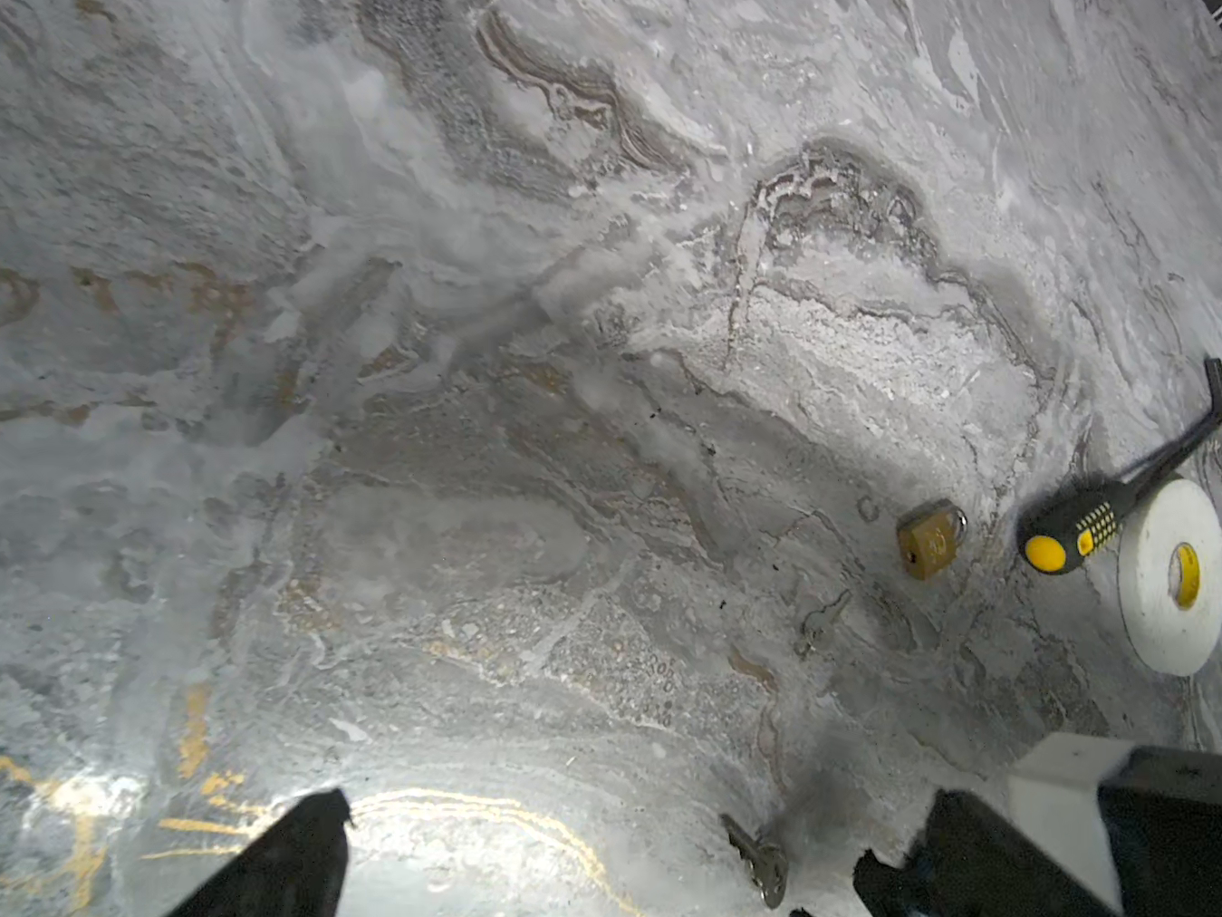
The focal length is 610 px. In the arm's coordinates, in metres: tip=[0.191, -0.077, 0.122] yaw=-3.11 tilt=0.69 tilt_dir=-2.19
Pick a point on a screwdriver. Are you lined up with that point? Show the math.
Screwdriver: at (1070, 526)
Spot straight below the gripper: (475, 675)
Error right in the image ≈ 0.298 m
Error up in the image ≈ 0.044 m
Image right, in the arm's axes = (cos(yaw), sin(yaw)) = (cos(-3.11), sin(-3.11)) = (-1.000, -0.032)
Image up, in the arm's axes = (-sin(yaw), cos(yaw)) = (0.032, -1.000)
Move = error right * image right + error up * image up = 0.298 * (-1.000, -0.032) + 0.044 * (0.032, -1.000) = (-0.297, -0.054) m
New position = tip + move = (0.191, -0.077) + (-0.297, -0.054) = (-0.106, -0.131) m
Distance to move = sqrt((-0.297)^2 + (-0.054)^2) = 0.302 m
Lined up (within 0.02 m)? 0.302 >= 0.02, so no
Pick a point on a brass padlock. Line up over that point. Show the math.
Brass padlock: at (931, 533)
Spot straight below the gripper: (475, 675)
Error right in the image ≈ 0.208 m
Error up in the image ≈ 0.041 m
Image right, in the arm's axes = (cos(yaw), sin(yaw)) = (cos(-3.11), sin(-3.11)) = (-1.000, -0.032)
Image up, in the arm's axes = (-sin(yaw), cos(yaw)) = (0.032, -1.000)
Move = error right * image right + error up * image up = 0.208 * (-1.000, -0.032) + 0.041 * (0.032, -1.000) = (-0.207, -0.048) m
New position = tip + move = (0.191, -0.077) + (-0.207, -0.048) = (-0.016, -0.125) m
Distance to move = sqrt((-0.207)^2 + (-0.048)^2) = 0.212 m
Lined up already (within 0.02 m)? 0.212 >= 0.02, so no
